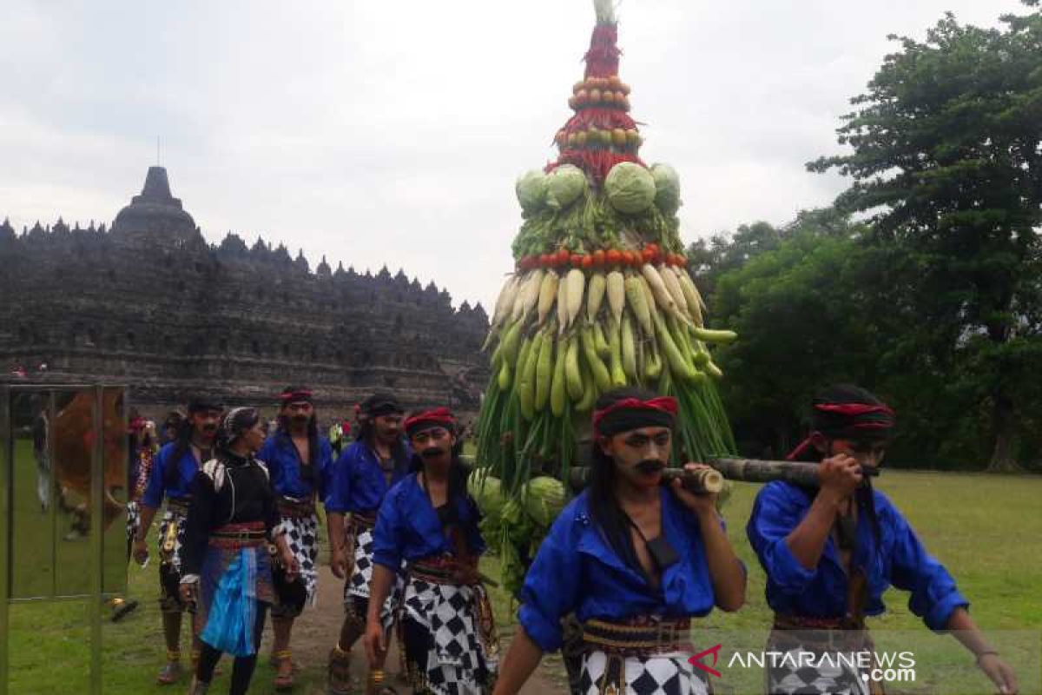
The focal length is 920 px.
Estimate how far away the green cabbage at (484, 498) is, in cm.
401.2
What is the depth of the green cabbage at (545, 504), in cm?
378.9
